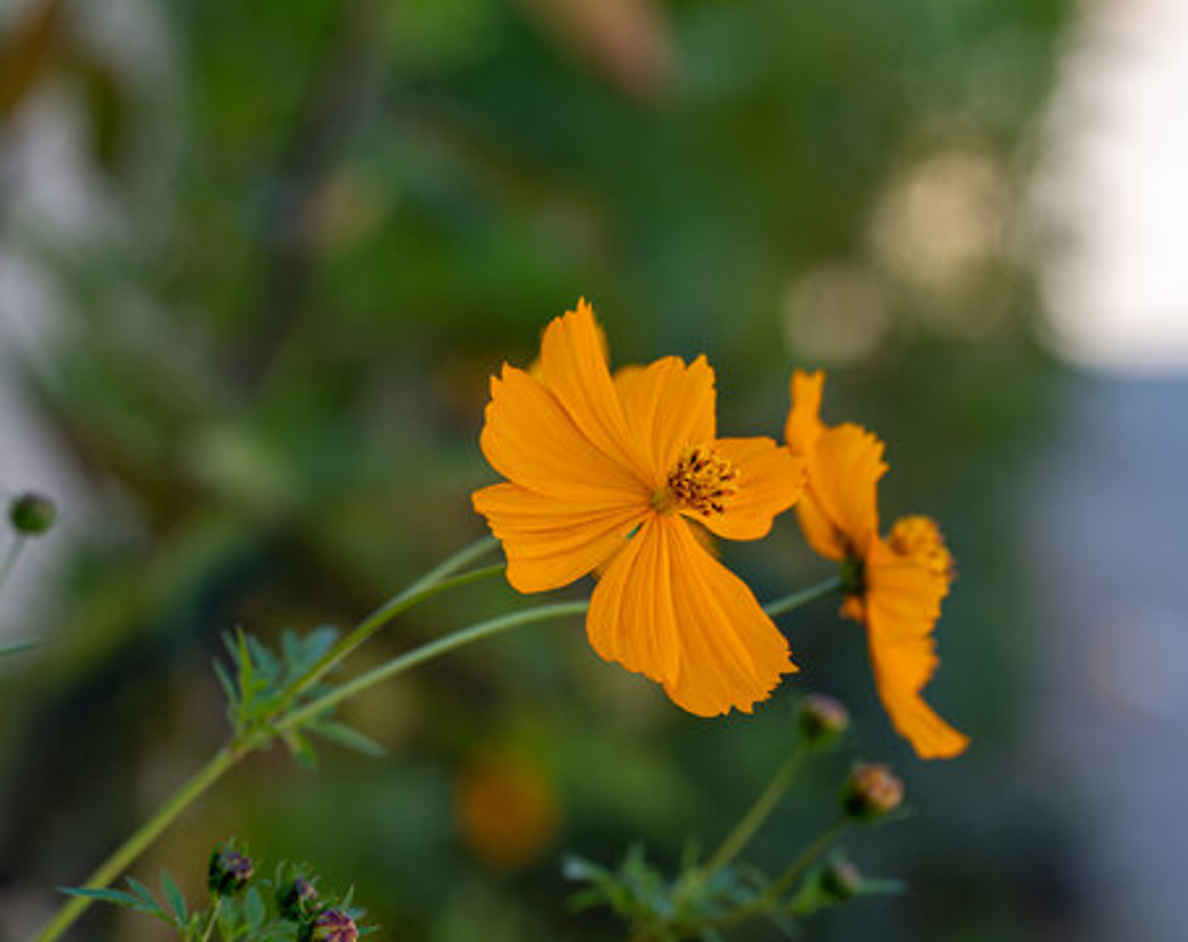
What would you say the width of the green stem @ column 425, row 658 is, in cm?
0.2
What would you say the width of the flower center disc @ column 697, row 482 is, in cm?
0.9
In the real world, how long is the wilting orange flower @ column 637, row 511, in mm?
51
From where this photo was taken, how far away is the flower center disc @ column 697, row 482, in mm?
257
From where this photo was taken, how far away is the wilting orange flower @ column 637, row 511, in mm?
256
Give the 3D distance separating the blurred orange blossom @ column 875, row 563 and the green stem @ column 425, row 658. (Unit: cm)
7.1
